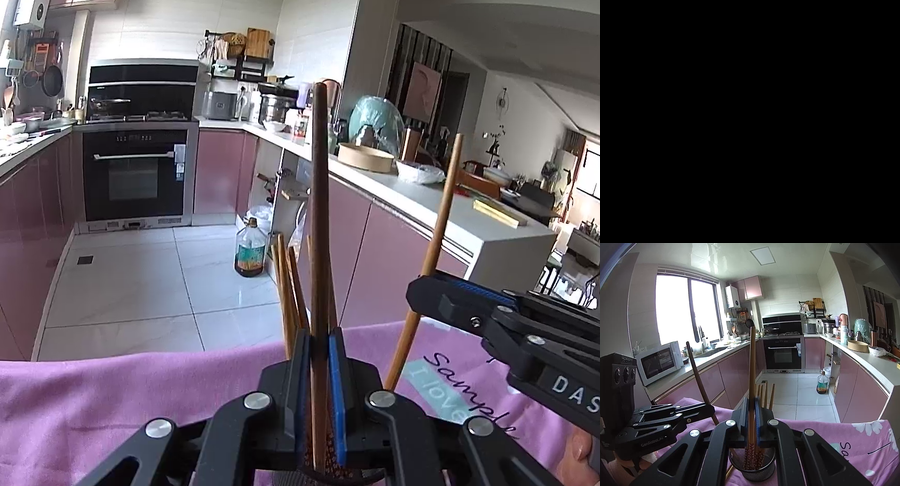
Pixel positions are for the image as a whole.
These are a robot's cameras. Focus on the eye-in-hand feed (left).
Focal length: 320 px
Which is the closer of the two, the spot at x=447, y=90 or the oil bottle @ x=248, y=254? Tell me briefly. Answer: The oil bottle @ x=248, y=254 is nearer the lens.
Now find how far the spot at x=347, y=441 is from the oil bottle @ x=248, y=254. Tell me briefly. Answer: Just about 5.6 ft.
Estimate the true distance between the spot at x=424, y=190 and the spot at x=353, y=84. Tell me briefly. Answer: About 3.2 ft.
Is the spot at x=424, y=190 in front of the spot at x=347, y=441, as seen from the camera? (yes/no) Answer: No
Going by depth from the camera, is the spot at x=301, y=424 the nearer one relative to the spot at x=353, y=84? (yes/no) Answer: Yes
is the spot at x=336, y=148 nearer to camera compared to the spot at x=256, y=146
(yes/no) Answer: Yes
